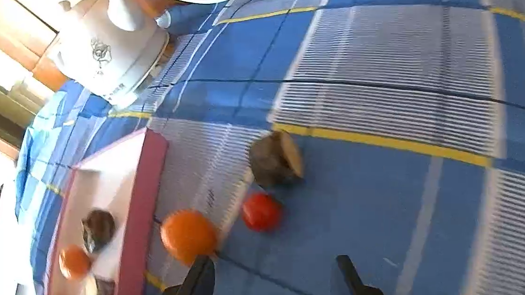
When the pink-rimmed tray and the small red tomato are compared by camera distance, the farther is the pink-rimmed tray.
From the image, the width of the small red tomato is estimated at 2.6 cm.
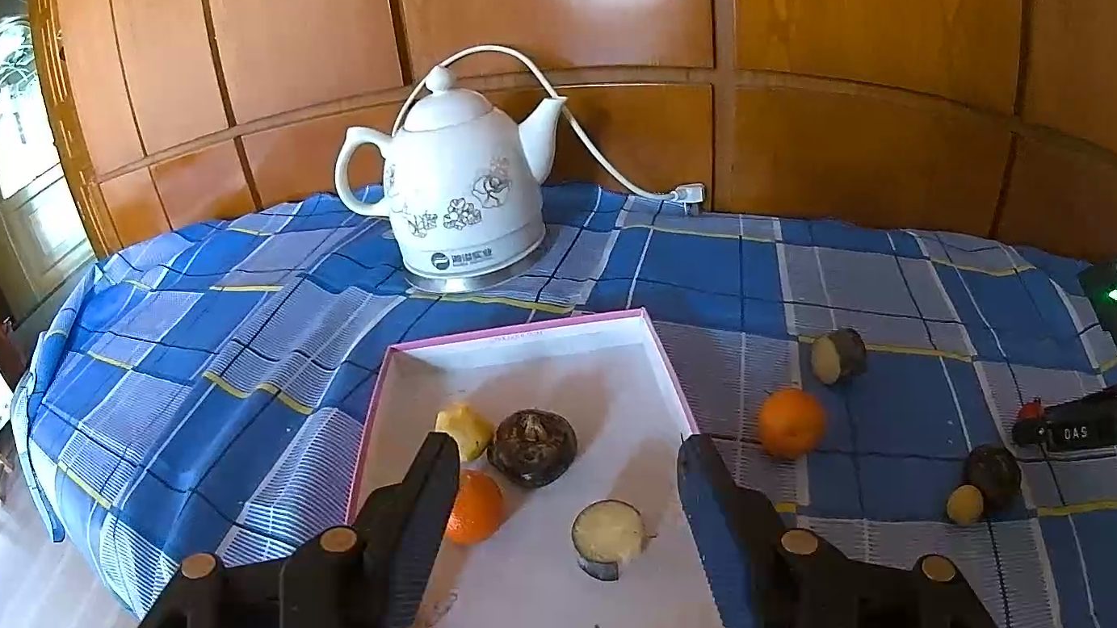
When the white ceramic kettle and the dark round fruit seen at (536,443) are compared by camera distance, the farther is the white ceramic kettle.
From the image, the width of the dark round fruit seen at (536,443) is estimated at 4.6 cm.
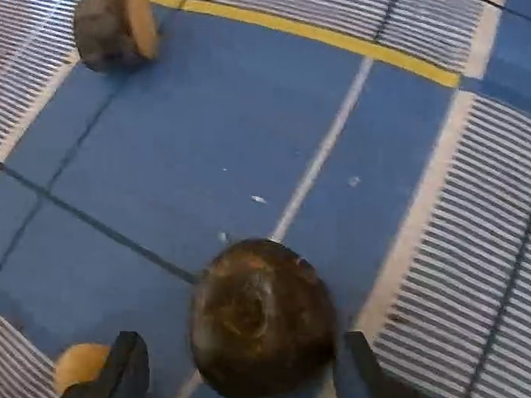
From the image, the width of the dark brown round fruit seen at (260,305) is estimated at 4.1 cm.
